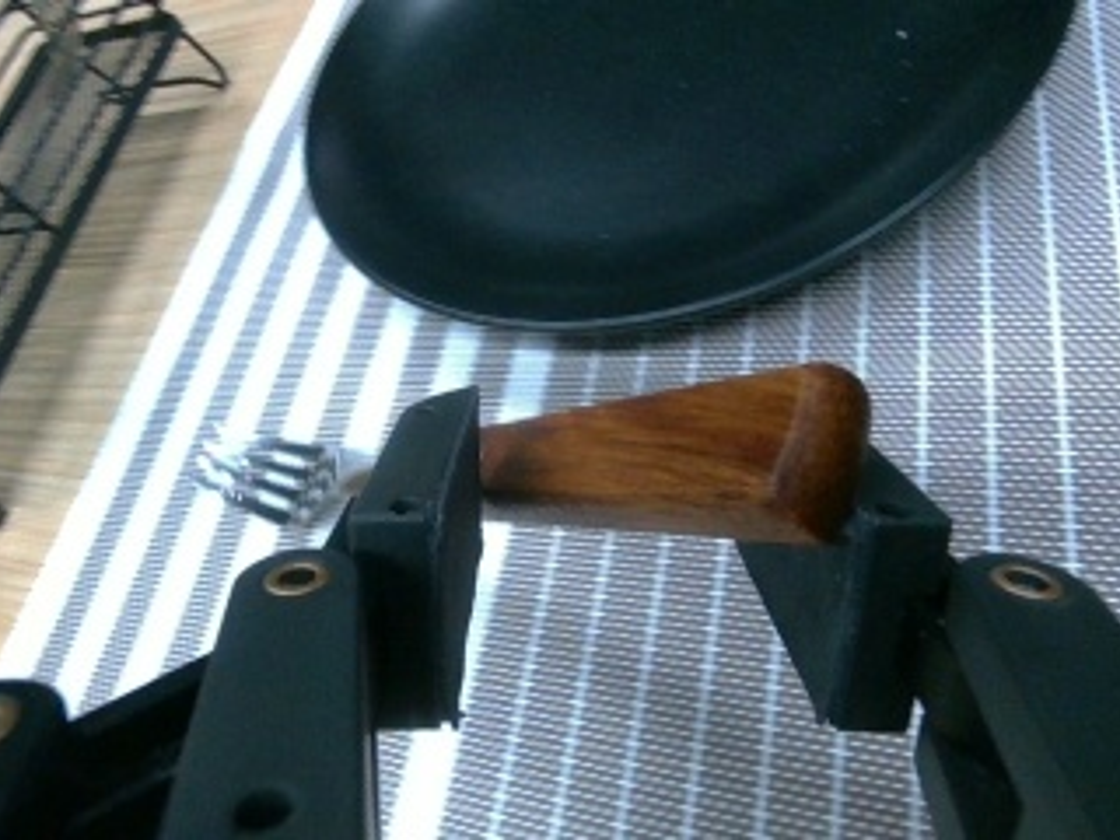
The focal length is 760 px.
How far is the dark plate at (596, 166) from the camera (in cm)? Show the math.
Actual span ≈ 17.6 cm
Edges: (309, 166), (967, 166)
Apparent span = 967 - 309 = 658 px
Depth = focal length · actual span / apparent span = 760 · 17.6 / 658 = 20.3 cm
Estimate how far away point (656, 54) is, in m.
0.23
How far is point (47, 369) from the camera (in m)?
0.28
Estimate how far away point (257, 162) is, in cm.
29.1
